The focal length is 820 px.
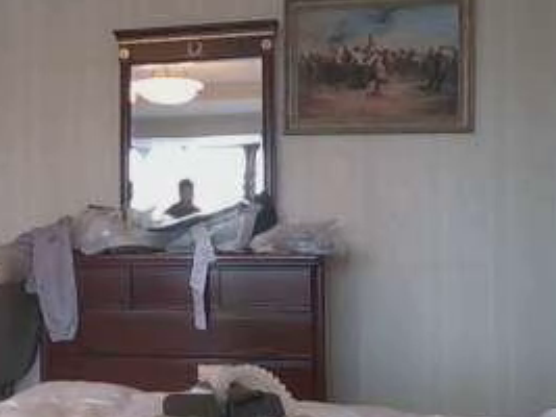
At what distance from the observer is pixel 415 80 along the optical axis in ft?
11.904

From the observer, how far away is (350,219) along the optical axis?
3646 millimetres

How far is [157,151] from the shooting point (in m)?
3.709

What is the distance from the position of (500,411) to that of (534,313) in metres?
0.435

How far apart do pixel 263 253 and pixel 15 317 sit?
1.103m

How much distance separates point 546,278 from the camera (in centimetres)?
355.1

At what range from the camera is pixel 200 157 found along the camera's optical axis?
145.15 inches

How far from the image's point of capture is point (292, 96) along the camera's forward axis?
3685mm

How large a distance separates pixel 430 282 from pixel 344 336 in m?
0.434

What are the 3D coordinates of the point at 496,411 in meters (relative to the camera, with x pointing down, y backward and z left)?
(0.857, -3.550, -0.909)

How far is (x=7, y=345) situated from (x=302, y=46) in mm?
1840

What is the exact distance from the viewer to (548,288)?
3549 millimetres

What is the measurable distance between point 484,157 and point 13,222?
216.5 centimetres

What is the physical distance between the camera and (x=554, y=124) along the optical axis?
3.565 meters

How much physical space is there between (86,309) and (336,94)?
143.4 centimetres

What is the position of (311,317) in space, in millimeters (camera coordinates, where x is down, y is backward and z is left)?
(421, -3163, -121)

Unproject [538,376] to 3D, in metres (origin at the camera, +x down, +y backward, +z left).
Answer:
(0.702, -3.541, -1.074)

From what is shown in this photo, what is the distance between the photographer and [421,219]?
3.612 metres
